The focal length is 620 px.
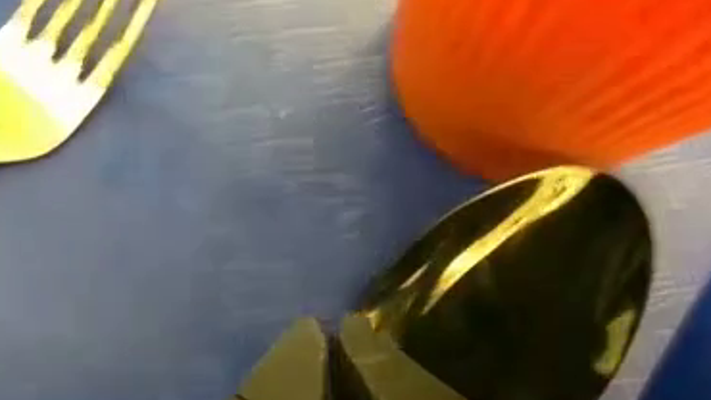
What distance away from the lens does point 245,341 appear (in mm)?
113

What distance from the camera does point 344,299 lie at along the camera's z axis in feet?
0.387

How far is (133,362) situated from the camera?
109 mm

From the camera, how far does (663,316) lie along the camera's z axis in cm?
12.5

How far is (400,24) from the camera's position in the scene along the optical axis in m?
0.118

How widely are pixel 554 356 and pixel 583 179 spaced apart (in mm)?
32

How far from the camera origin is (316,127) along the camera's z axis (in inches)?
5.05

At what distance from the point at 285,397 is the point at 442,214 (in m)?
0.062

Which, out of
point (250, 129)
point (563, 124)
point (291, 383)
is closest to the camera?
point (291, 383)

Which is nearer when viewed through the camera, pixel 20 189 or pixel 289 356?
pixel 289 356

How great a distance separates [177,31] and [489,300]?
8.3 centimetres

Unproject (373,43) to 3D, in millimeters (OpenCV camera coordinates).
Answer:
(3, -33, 136)

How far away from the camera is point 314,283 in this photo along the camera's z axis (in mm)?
118

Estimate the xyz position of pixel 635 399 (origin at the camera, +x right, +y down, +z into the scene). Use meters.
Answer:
(0.052, 0.037, 0.120)

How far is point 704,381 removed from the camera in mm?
115

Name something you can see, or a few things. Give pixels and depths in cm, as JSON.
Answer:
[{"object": "spoon bowl", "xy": [514, 308], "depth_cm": 11.5}]

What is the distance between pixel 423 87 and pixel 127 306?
0.068 meters

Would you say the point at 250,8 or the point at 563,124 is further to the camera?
the point at 250,8
